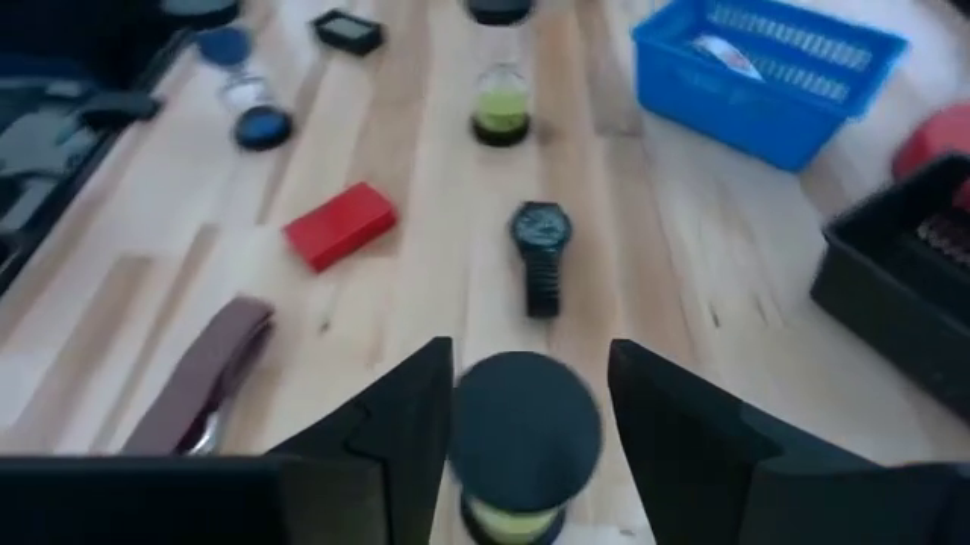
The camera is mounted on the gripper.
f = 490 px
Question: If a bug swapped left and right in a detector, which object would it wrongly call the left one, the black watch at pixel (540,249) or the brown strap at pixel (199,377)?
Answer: The black watch.

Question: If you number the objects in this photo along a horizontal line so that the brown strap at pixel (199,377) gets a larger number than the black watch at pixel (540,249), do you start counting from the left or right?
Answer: Right.

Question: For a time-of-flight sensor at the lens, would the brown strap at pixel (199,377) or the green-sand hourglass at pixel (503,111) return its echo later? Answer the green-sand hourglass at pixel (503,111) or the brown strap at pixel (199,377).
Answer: The green-sand hourglass.

